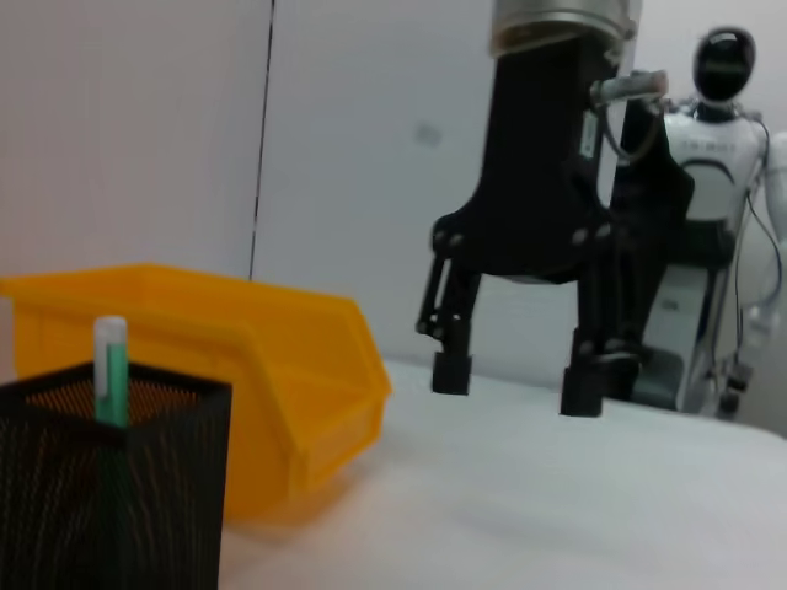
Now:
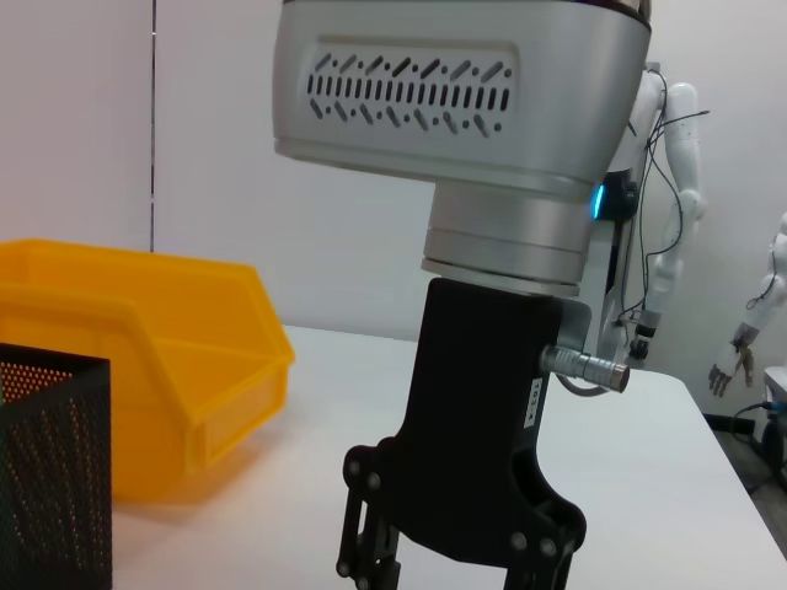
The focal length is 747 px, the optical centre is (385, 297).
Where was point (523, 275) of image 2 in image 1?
moved
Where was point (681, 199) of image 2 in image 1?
[781, 251]
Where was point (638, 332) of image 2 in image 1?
[729, 385]
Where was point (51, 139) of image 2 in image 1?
[170, 171]
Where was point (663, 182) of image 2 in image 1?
[762, 234]
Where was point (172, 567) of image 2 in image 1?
[273, 587]
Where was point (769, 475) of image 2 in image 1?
out of view
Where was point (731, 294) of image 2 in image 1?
out of view
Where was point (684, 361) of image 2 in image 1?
[778, 421]
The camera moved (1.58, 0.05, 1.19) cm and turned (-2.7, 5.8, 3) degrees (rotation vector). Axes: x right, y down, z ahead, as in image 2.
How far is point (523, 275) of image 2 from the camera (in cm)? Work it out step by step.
Match in image 1: it moved, so can't triangulate
Depth ≈ 19.0 cm
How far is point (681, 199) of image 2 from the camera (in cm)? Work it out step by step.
Match in image 1: (781, 251)
Lens distortion: small
With the camera's turn undone = (781, 251) rotated by (2.7, -5.8, -3) degrees = (687, 201)
Disparity in x = 687 − 681 = 6 px, too small to triangulate
Depth ≈ 219.1 cm
